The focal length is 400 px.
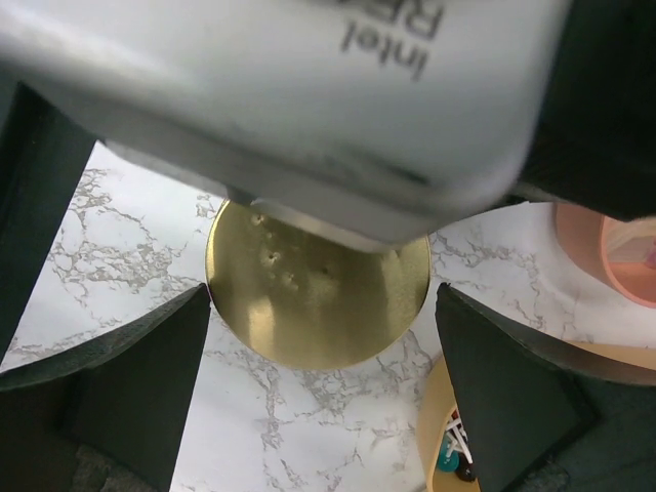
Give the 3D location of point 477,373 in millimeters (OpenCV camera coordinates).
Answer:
(42, 35, 111)

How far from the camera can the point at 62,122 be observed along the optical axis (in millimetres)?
198

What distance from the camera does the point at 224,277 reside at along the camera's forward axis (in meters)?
0.15

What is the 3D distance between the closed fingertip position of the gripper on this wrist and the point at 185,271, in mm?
100

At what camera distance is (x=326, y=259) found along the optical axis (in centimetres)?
14.6

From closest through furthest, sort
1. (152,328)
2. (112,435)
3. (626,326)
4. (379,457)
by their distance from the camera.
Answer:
(112,435) → (152,328) → (626,326) → (379,457)

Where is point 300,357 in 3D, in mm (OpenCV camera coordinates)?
(-10, 42, 154)

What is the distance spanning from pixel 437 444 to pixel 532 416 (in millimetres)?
131

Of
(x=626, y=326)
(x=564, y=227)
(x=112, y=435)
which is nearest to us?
(x=112, y=435)

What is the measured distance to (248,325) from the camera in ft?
0.50

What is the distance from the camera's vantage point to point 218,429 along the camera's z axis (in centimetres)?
24.6

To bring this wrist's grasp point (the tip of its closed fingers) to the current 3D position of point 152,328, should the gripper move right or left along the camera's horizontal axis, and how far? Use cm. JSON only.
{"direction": "left", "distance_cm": 4.4}

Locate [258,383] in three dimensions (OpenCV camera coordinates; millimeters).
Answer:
(-40, 81, 237)

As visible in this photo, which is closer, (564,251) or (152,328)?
(152,328)

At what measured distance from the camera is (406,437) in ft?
0.81

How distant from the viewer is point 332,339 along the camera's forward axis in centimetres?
15.3

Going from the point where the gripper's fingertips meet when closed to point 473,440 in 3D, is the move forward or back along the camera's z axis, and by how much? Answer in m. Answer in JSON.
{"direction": "back", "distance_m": 0.035}

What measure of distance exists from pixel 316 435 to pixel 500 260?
0.15 meters

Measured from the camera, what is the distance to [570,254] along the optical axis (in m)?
0.20

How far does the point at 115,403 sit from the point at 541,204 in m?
0.20

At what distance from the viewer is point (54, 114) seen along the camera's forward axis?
19.8cm

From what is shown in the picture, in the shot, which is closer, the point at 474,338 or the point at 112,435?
the point at 112,435

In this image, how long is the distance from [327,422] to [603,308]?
17.3 centimetres

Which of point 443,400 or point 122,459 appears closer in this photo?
point 122,459

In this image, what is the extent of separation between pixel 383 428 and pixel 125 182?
20.4cm

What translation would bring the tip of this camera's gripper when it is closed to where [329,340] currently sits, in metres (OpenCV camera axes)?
(0.003, 0.015, 0.004)

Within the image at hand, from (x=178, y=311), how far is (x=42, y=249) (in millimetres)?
144
